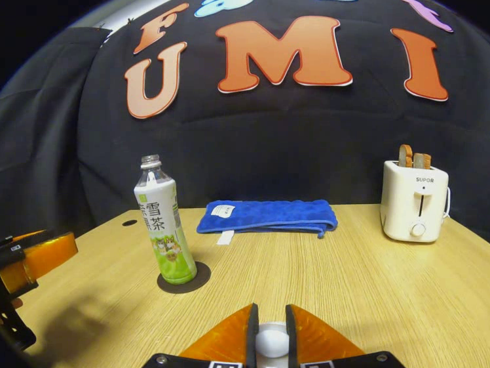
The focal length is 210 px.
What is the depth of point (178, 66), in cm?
48.0
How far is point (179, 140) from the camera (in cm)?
62.2
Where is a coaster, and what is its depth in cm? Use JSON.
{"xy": [184, 287], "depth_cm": 30.1}
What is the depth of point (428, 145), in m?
0.482
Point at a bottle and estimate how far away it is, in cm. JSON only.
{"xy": [154, 191], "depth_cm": 24.1}
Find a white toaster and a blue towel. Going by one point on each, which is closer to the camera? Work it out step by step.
White toaster: pixel (416, 191), depth ≈ 33.4 cm
Blue towel: pixel (297, 215), depth ≈ 53.2 cm
Depths: 33.4 < 53.2
Answer: white toaster
